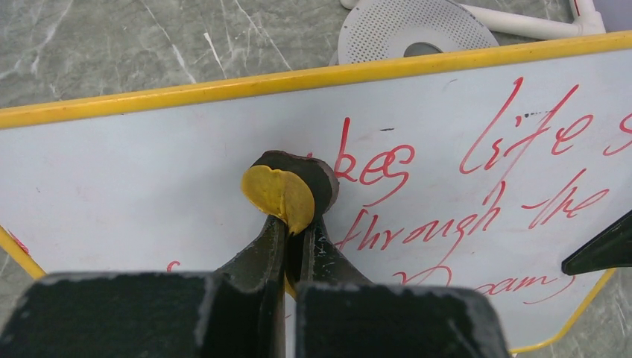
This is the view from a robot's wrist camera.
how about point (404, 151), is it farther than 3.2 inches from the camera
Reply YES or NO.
YES
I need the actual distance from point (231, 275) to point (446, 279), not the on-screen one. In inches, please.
The Euclidean distance from point (231, 275) to point (446, 279) measures 6.9 inches.
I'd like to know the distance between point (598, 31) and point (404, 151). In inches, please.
Measured point to point, point (598, 31) and point (404, 151) are 20.9 inches apart.
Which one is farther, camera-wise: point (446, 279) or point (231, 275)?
Of the pair point (446, 279) and point (231, 275), the one farther out is point (446, 279).
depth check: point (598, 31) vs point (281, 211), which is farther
Comparing how far point (598, 31) and point (281, 211) are from the camera, the farther is point (598, 31).
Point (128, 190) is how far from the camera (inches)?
The range from the camera to point (128, 190) is 5.7 inches.
